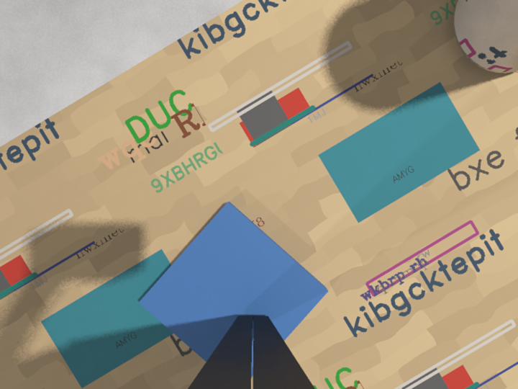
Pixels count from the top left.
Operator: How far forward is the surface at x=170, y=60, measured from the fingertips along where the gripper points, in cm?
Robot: 0.6
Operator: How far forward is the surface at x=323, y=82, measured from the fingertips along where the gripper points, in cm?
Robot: 0.5
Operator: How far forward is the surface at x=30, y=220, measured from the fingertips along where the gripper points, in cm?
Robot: 0.8
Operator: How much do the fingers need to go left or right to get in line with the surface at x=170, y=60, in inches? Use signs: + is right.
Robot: -1.7
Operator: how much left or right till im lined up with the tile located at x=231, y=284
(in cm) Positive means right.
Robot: -1.1
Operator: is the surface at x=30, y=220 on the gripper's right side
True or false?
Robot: False.
